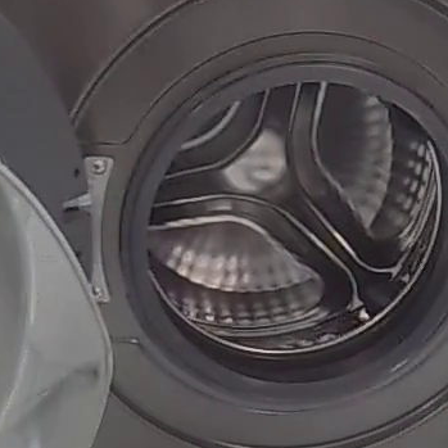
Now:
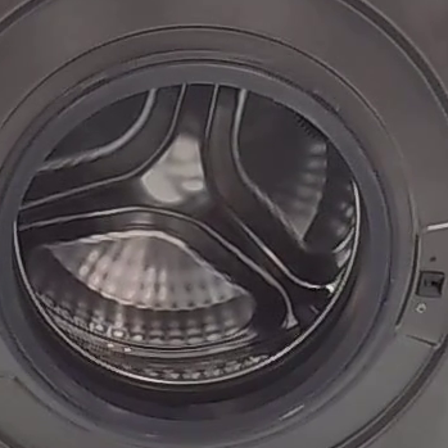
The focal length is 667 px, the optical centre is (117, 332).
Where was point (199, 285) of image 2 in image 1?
[274, 269]
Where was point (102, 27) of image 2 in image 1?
[239, 30]
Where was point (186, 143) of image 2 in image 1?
[268, 137]
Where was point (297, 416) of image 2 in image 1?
[386, 379]
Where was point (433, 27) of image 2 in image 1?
out of view
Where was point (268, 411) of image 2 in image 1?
[362, 374]
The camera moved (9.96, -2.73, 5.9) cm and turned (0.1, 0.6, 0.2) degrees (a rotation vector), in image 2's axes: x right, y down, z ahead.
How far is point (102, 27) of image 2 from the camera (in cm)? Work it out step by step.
In image 1: (239, 30)
Lens distortion: too large to triangulate
Depth by eye ≈ 43.2 cm
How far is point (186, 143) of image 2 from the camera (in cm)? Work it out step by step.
In image 1: (268, 137)
Lens distortion: too large to triangulate
Depth by eye ≈ 73.8 cm
